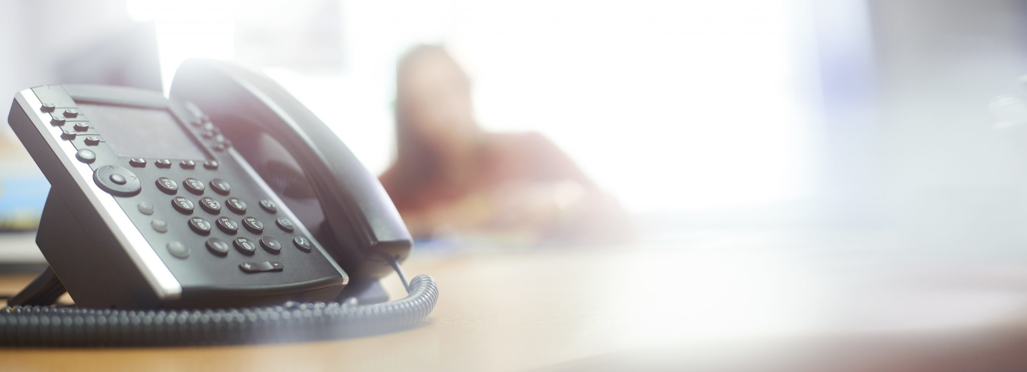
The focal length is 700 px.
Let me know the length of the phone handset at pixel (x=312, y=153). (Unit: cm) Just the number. 23
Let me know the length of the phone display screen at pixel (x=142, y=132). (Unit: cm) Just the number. 9
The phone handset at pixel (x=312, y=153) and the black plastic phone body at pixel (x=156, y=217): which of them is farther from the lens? phone handset
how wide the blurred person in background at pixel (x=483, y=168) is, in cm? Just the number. 40
